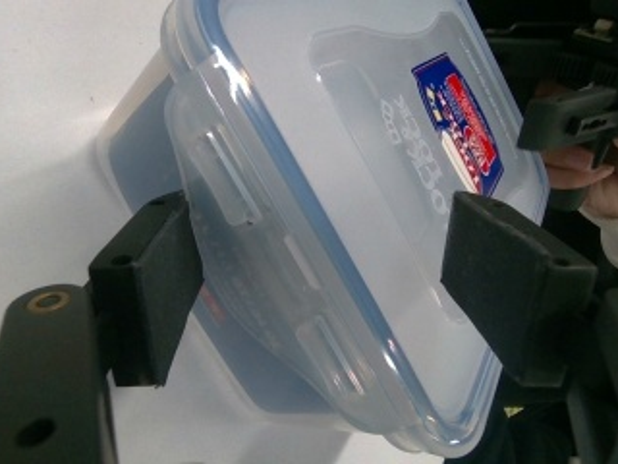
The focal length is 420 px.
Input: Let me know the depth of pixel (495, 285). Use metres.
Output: 0.080
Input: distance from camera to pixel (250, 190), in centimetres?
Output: 7.5
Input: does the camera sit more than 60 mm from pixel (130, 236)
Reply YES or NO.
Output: YES
